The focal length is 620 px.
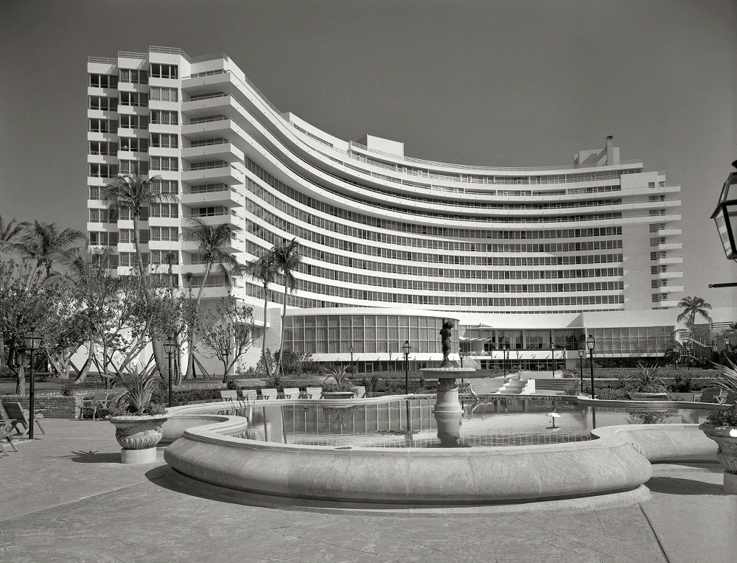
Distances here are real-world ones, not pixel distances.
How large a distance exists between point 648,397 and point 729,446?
15260 millimetres

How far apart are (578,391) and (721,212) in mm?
36434

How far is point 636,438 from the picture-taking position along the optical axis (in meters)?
13.0

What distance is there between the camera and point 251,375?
189ft

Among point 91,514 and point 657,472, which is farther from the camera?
point 657,472

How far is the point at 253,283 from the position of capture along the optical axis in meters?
73.5

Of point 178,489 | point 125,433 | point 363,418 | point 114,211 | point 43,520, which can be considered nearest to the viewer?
point 43,520

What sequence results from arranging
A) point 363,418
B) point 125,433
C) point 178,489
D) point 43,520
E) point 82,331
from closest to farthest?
1. point 43,520
2. point 178,489
3. point 125,433
4. point 363,418
5. point 82,331

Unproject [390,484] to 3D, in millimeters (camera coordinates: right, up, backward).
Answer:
(330, -3084, -9383)

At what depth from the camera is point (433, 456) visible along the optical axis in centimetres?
963

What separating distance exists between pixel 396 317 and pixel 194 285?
24524mm

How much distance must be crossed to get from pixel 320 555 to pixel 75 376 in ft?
175

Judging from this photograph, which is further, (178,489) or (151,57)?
(151,57)

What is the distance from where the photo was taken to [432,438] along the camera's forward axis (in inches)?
552

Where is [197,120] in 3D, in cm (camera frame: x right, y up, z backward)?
(-1999, 1887, -7238)

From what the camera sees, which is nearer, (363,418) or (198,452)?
(198,452)

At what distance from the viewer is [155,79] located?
70.4 meters

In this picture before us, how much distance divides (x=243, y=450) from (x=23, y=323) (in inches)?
1357

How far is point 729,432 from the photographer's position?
9.80m

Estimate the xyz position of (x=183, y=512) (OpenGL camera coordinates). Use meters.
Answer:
(-2.87, -3.58, -9.57)

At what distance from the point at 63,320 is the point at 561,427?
116 ft

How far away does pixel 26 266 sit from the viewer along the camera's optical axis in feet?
145

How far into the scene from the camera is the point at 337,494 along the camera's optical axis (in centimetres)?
955
